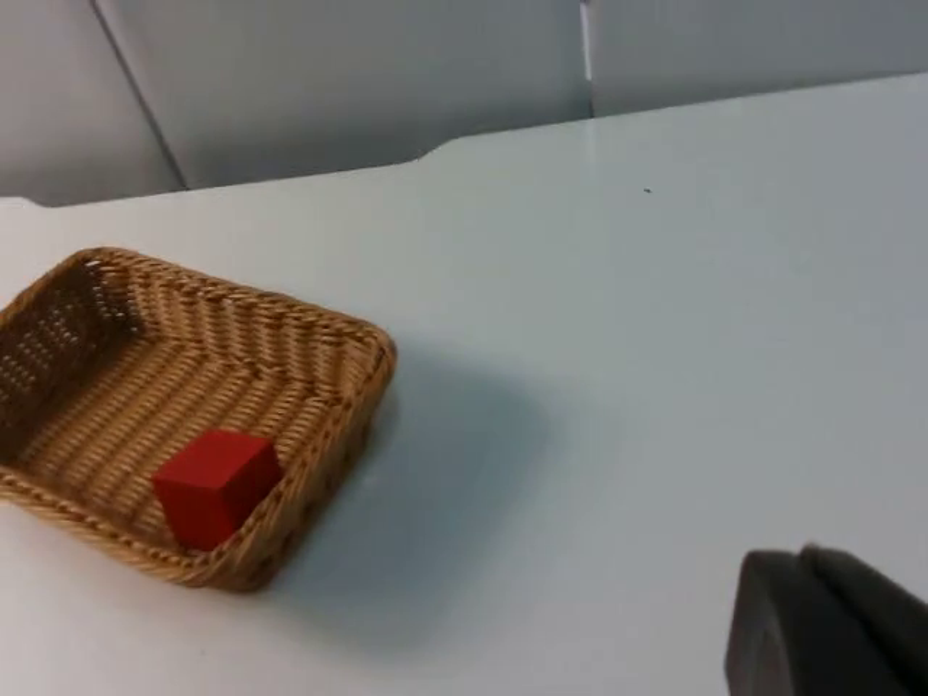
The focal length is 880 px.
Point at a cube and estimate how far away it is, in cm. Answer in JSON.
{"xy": [218, 479], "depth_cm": 47.3}
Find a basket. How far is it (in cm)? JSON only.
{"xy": [134, 354], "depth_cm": 66.0}
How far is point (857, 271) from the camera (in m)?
0.619
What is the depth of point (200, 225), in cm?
77.8
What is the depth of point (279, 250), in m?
0.738
